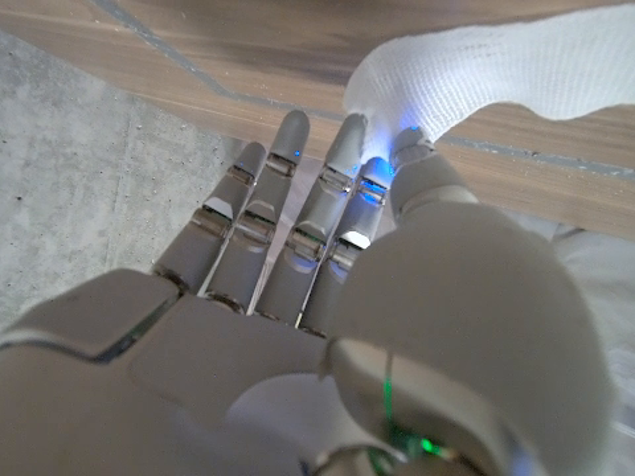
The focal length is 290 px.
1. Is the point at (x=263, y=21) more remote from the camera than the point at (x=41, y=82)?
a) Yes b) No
b
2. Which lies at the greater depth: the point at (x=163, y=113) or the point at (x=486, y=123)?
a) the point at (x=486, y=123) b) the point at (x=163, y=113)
b
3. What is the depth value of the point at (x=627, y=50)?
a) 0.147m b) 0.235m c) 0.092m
c
